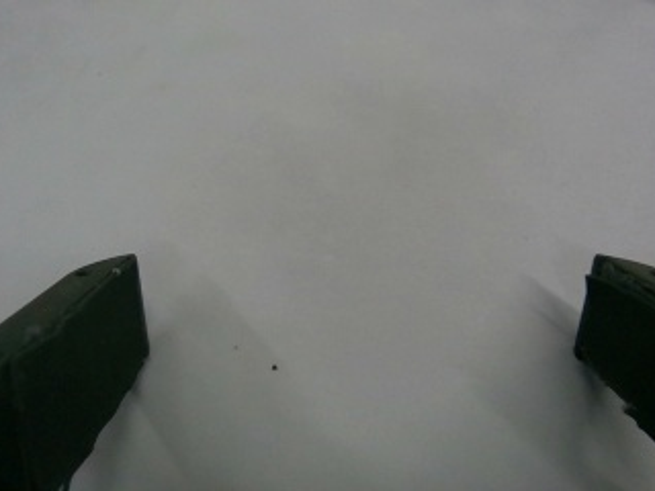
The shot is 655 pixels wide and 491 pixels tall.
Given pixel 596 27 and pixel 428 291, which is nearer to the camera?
pixel 428 291

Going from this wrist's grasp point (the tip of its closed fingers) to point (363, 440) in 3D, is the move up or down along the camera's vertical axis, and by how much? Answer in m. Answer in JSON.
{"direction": "down", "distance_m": 0.033}

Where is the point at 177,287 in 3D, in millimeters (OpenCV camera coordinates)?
(-35, 10, 102)

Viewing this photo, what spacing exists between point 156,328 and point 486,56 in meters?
0.12

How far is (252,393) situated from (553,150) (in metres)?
0.10

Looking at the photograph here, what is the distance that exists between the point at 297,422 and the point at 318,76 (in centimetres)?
9.6

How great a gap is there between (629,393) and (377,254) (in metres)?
0.06

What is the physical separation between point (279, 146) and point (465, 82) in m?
0.06

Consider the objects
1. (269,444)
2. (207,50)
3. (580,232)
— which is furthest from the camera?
(207,50)

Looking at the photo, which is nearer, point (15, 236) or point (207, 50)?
point (15, 236)

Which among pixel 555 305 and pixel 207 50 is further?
pixel 207 50

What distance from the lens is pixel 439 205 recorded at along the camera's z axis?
0.11 m

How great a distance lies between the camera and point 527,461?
87 millimetres

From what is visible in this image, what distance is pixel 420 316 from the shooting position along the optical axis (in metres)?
0.10

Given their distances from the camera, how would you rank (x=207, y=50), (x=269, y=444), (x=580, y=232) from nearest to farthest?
(x=269, y=444) < (x=580, y=232) < (x=207, y=50)

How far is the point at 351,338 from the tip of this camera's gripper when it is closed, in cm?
2.1

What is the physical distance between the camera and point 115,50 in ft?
0.45

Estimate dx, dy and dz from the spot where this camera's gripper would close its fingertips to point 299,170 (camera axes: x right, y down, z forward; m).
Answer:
(-0.014, -0.026, 0.004)

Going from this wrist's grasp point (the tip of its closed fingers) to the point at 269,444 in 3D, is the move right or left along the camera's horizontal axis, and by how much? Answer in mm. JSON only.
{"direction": "left", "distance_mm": 19}

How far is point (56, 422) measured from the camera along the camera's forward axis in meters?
0.06

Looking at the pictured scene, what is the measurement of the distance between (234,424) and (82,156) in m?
0.08

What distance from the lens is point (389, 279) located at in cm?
10.4

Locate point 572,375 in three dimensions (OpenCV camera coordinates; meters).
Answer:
(0.052, 0.028, 0.094)

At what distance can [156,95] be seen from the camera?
0.13 m

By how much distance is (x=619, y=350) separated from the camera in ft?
0.24

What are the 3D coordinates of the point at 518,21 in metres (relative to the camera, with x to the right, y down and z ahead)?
(0.061, -0.072, 0.143)

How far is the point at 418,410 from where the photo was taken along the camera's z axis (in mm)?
91
